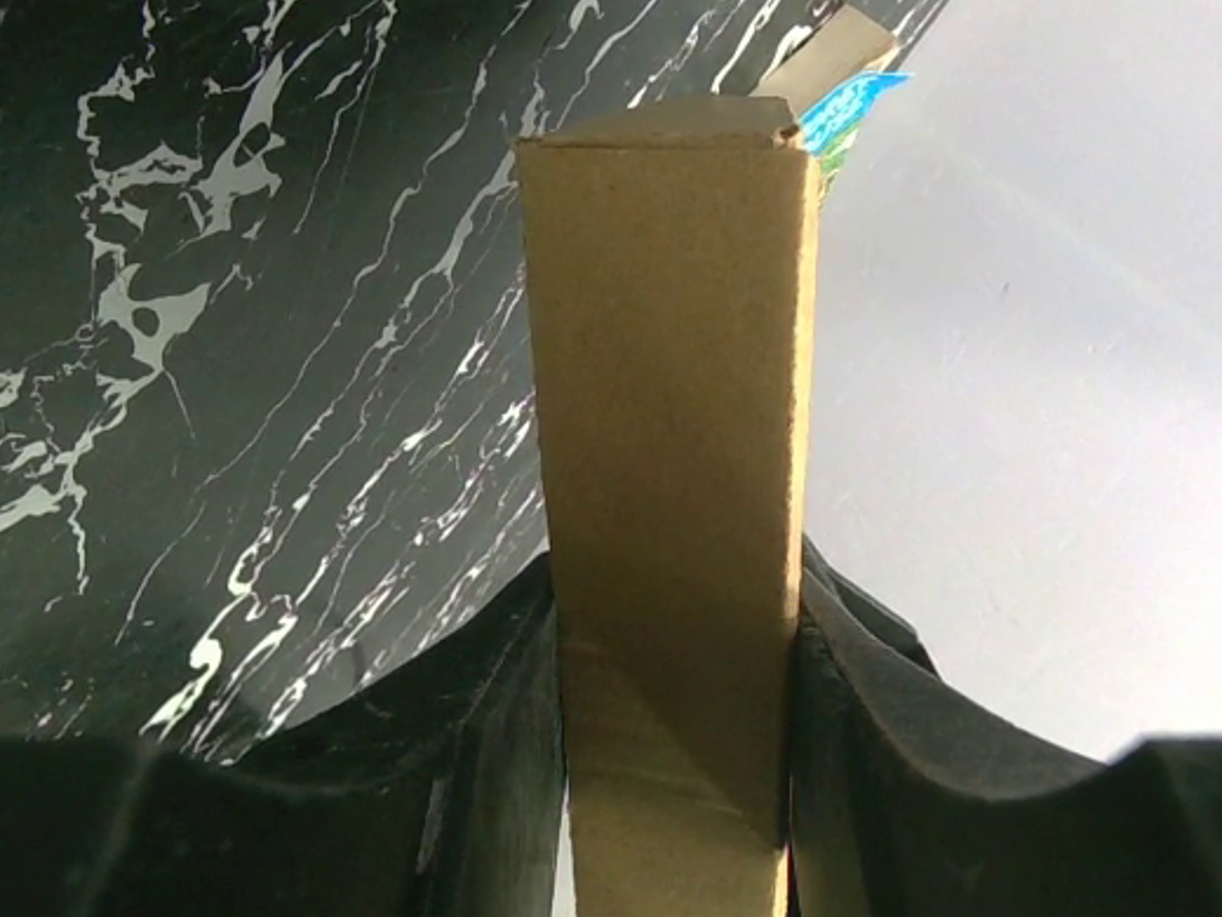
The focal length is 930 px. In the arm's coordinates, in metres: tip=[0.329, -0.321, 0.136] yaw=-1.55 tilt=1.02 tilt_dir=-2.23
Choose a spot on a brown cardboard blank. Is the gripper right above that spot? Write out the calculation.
Brown cardboard blank: at (673, 210)
Spot straight below the gripper: (148, 154)
Error right in the image ~ 0.029 m
Error up in the image ~ 0.061 m (measured parallel to the ground, though from here the point appears below the landing spot)
Image right, in the arm's axes = (cos(yaw), sin(yaw)) = (cos(-1.55), sin(-1.55)) = (0.021, -1.000)
Image up, in the arm's axes = (-sin(yaw), cos(yaw)) = (1.000, 0.021)
Move = error right * image right + error up * image up = 0.029 * (0.021, -1.000) + 0.061 * (1.000, 0.021) = (0.062, -0.028) m
Goal = tip + move = (0.329, -0.321) + (0.062, -0.028) = (0.391, -0.349) m
Length of the move = sqrt(0.062**2 + (-0.028)**2) = 0.068 m
Lined up (within 0.02 m)? 0.068 >= 0.02, so no
